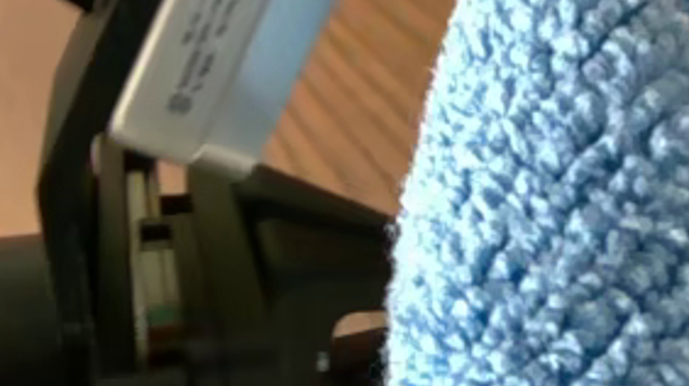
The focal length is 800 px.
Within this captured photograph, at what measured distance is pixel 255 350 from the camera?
12.9 centimetres

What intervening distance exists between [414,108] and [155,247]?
0.12m

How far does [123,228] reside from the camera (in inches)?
6.26

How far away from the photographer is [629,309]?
5.9 centimetres

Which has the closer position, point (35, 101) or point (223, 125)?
point (223, 125)

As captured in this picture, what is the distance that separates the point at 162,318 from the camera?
0.439ft

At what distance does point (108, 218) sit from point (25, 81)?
0.39 m

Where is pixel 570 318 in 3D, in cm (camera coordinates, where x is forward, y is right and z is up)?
(6.0, 1.8, -1.0)

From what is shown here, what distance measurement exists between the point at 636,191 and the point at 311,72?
0.24m

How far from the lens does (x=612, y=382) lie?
58 mm

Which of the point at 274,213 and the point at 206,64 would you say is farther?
the point at 274,213

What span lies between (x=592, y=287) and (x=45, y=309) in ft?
0.38

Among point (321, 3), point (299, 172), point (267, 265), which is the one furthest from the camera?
point (299, 172)

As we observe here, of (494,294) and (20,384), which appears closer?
(494,294)

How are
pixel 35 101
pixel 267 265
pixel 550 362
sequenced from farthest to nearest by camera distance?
pixel 35 101, pixel 267 265, pixel 550 362

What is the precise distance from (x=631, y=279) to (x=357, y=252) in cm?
10.6

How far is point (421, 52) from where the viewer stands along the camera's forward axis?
25.0 cm

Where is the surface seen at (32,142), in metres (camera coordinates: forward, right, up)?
(0.499, -0.178, 0.029)

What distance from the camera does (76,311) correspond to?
0.15 metres

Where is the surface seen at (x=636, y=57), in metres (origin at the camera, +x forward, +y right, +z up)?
(0.060, 0.023, 0.011)

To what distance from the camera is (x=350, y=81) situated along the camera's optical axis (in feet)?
0.91

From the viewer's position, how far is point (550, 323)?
61mm
